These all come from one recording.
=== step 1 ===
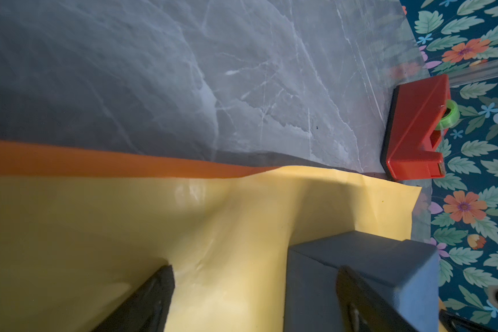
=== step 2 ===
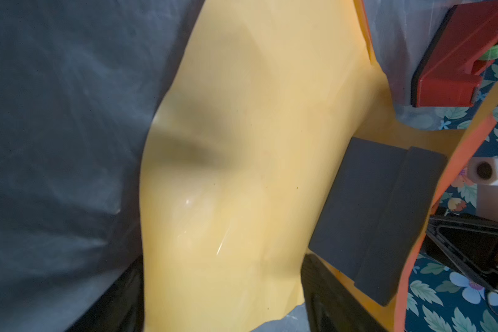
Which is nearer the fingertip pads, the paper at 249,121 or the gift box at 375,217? The paper
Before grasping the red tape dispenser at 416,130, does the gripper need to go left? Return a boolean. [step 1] False
